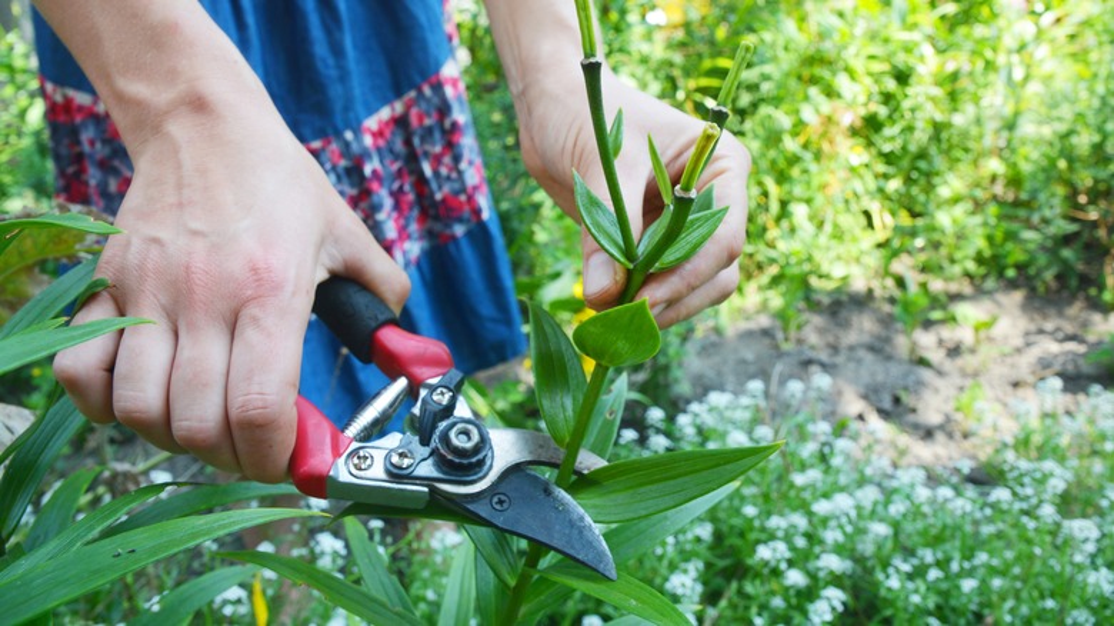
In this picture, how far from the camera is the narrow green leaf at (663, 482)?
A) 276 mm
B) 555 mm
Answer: B)
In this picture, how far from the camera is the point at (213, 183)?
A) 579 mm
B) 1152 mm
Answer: A)
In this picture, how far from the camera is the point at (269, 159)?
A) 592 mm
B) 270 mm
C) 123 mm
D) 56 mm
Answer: A)
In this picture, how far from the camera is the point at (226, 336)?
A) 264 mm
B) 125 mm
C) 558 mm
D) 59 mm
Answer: C)
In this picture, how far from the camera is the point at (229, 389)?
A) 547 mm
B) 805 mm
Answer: A)
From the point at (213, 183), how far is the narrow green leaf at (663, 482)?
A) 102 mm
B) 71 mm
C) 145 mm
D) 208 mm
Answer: D)
